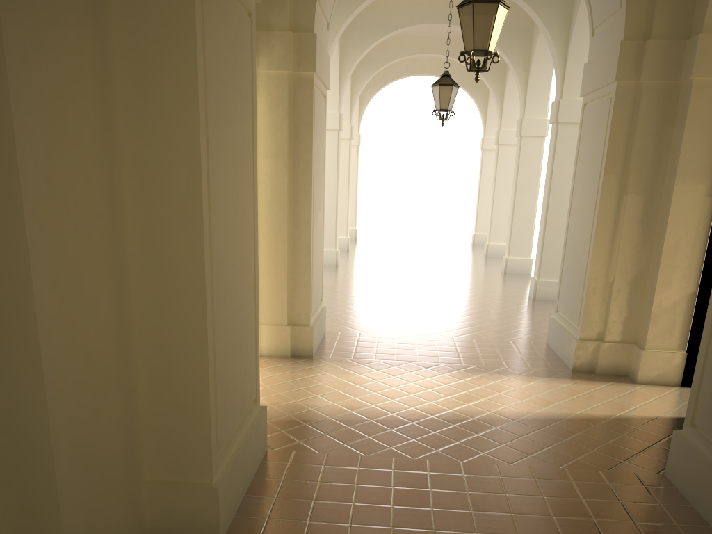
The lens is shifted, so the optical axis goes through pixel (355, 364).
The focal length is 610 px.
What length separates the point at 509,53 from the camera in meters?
15.3

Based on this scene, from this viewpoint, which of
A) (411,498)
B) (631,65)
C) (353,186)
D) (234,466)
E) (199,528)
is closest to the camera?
(199,528)

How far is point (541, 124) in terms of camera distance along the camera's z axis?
15.6 metres

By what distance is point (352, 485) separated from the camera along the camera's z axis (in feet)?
16.1

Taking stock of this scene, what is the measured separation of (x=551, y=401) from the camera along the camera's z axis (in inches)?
275

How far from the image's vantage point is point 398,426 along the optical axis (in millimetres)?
6121

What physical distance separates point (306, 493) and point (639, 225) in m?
5.49

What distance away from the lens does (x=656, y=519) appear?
15.0 feet

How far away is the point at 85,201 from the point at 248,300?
1.76m

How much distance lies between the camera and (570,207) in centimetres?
885

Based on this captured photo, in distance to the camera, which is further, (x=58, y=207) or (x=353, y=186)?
(x=353, y=186)

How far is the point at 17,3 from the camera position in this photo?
96.1 inches

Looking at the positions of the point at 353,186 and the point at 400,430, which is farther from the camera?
the point at 353,186

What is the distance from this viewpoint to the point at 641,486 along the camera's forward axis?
16.7 feet

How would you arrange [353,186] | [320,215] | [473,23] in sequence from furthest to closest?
[353,186] > [320,215] > [473,23]

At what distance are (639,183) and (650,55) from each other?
1.41 metres

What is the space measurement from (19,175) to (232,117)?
1793 mm

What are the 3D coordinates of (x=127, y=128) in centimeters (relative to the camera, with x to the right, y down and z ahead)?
(-127, -131, 339)

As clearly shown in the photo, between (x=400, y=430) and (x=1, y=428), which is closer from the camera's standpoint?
(x=1, y=428)

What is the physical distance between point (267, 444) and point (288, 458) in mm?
352

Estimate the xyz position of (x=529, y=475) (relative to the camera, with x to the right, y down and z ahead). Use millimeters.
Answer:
(1478, 952, 5187)

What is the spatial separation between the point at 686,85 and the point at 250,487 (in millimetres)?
6528

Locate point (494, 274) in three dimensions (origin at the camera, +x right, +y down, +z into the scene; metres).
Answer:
(3.74, -2.41, 16.44)
